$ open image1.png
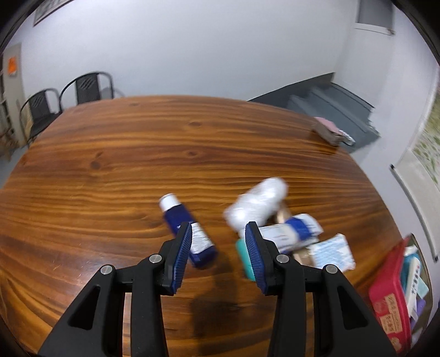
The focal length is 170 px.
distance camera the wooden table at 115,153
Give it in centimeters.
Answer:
25.4 cm
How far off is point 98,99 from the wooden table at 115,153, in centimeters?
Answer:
157.9 cm
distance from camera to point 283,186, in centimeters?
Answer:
19.0 cm
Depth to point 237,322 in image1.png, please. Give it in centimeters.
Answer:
11.8 cm
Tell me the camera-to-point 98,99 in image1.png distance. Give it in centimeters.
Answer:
120.7 cm
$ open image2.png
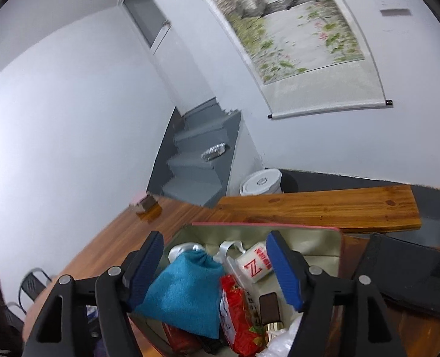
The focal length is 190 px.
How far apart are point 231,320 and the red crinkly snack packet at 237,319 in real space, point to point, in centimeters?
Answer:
0.6 cm
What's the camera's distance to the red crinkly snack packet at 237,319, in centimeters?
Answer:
14.2 cm
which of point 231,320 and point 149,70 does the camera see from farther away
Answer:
point 149,70
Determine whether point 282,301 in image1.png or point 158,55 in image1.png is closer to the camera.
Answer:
point 282,301 in image1.png
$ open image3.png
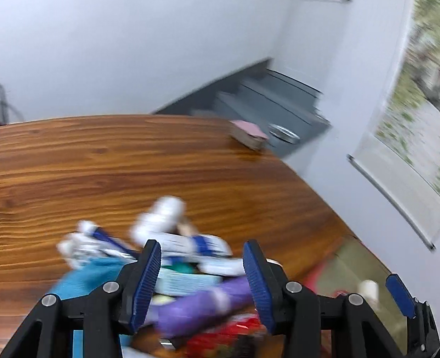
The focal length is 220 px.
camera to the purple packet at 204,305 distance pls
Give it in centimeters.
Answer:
17.4 cm
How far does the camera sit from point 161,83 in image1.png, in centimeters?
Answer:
136.8 cm
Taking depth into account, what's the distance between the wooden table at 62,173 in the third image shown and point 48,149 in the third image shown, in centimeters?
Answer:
10.0 cm
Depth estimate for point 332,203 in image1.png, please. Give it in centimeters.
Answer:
24.7 cm
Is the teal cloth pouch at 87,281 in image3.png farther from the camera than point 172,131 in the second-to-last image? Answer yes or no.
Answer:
no
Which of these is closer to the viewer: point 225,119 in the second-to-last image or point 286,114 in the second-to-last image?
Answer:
point 286,114 in the second-to-last image
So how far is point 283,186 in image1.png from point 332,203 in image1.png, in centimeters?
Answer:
14.0 cm
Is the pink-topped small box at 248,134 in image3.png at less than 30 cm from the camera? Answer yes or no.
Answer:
no
